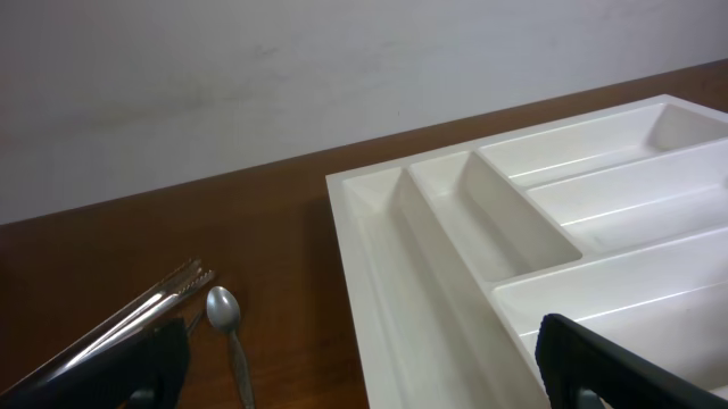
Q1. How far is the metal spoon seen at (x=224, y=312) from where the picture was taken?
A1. 12.7 inches

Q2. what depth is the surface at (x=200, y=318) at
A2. 13.6 inches

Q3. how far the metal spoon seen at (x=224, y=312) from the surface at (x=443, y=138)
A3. 16.2 inches

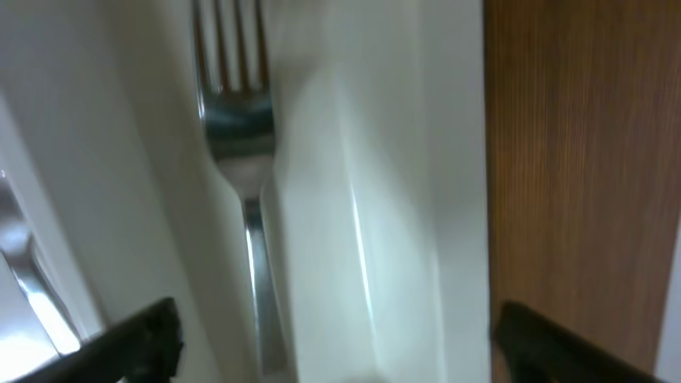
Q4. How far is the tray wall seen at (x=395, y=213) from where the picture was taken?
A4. 5.3 inches

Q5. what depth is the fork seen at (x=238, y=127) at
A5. 4.9 inches

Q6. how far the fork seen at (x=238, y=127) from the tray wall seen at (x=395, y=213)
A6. 2.6 inches

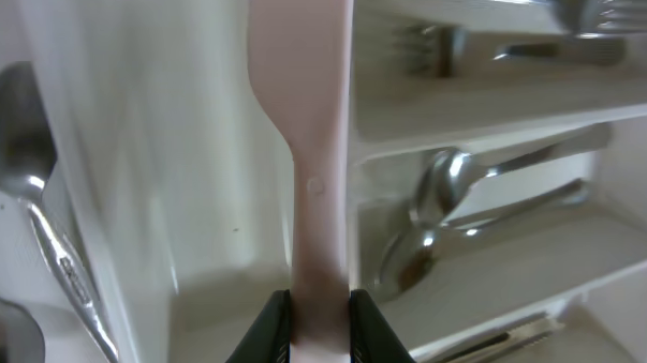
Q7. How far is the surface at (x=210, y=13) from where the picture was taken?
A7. 5.6 inches

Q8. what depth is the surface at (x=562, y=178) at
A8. 9.5 inches

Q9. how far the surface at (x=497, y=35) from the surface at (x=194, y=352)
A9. 8.8 inches

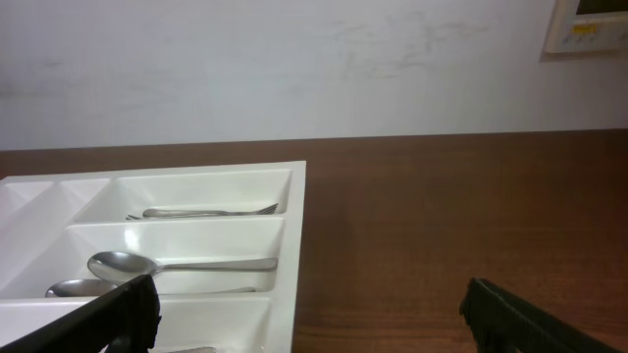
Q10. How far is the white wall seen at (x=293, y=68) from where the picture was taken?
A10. 21.9 inches

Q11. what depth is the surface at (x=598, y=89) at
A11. 21.3 inches

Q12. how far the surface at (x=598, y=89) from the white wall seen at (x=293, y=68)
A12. 20.6 inches

